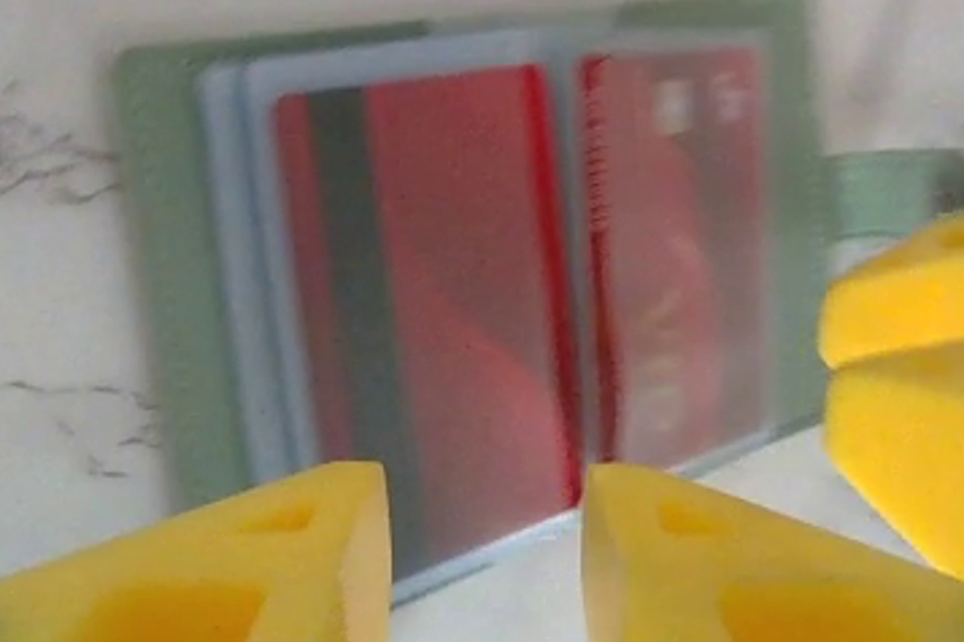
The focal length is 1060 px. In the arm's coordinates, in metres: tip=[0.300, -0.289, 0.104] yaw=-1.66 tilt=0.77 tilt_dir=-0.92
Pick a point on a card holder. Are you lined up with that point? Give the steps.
Card holder: pixel (176, 254)
Spot straight below the gripper: (164, 362)
Gap right in the image ≈ 0.002 m
Gap up in the image ≈ 0.016 m
Image right, in the arm's axes = (cos(yaw), sin(yaw)) = (cos(-1.66), sin(-1.66)) = (-0.089, -0.996)
Image up, in the arm's axes = (-sin(yaw), cos(yaw)) = (0.996, -0.089)
Move = gap right × image right + gap up × image up = 0.002 × (-0.089, -0.996) + 0.016 × (0.996, -0.089) = (0.016, -0.003) m
Goal = tip + move = (0.300, -0.289) + (0.016, -0.003) = (0.316, -0.292) m
Distance to move = √(0.016² + (-0.003)²) = 0.016 m
Lined up (within 0.02 m)? 0.016 < 0.02, so yes
